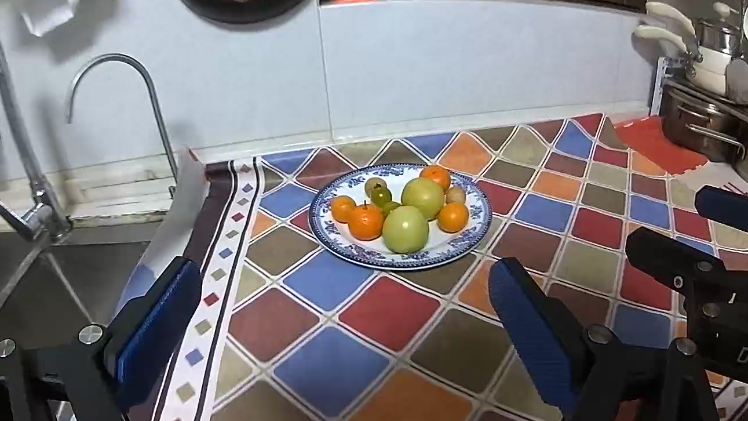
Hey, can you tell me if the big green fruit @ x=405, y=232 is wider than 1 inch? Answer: yes
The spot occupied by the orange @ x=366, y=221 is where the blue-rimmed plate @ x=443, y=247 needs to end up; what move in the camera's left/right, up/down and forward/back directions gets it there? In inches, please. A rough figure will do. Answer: left: 3 inches; up: 1 inch; forward: 1 inch
